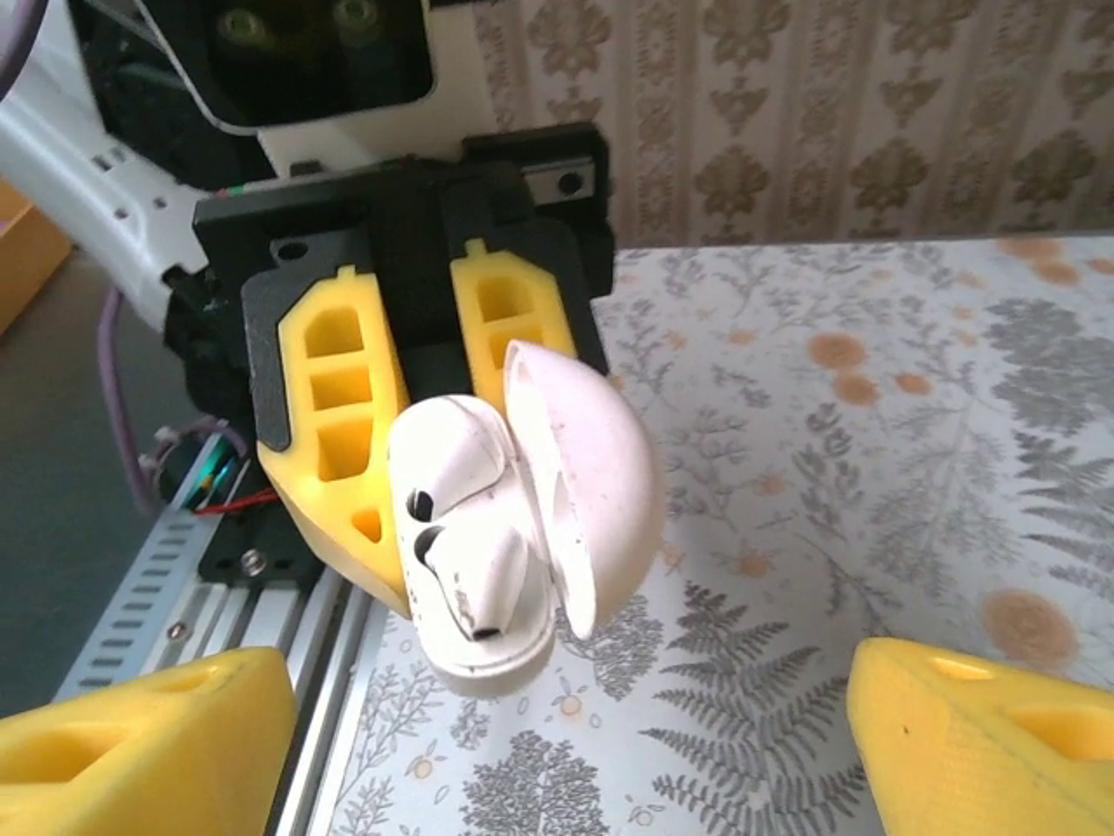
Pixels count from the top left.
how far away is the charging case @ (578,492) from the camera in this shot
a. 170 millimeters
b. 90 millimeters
b
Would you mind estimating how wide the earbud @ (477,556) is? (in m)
0.013 meters
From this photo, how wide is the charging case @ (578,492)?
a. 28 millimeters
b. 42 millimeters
b
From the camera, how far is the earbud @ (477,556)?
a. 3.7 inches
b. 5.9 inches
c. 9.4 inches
a
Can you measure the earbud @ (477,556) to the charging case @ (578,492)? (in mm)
18 millimeters
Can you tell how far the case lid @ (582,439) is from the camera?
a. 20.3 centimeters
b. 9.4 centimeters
b
